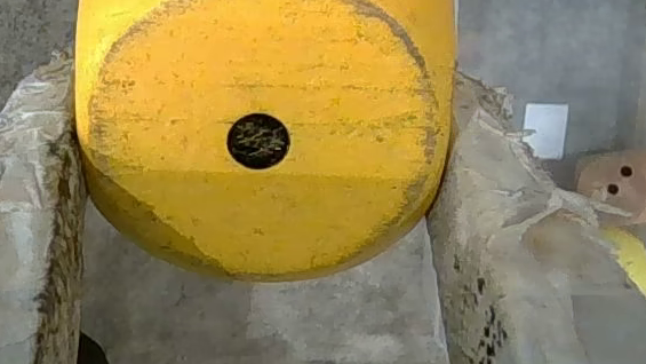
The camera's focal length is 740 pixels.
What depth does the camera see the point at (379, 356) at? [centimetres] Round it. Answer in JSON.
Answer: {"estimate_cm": 61}
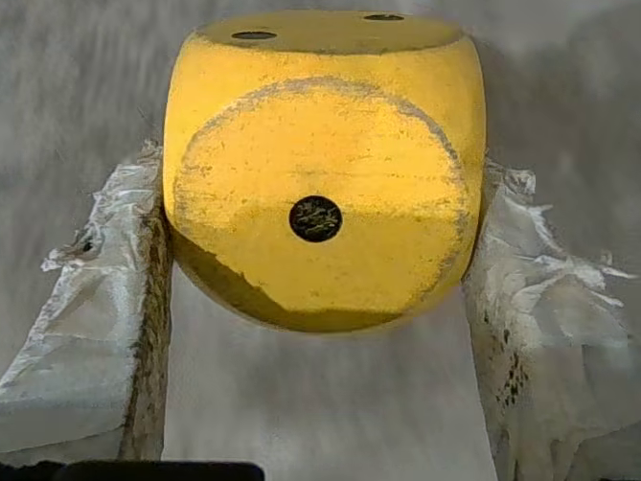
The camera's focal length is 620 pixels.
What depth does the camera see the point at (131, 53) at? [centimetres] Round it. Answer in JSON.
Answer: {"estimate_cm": 16}
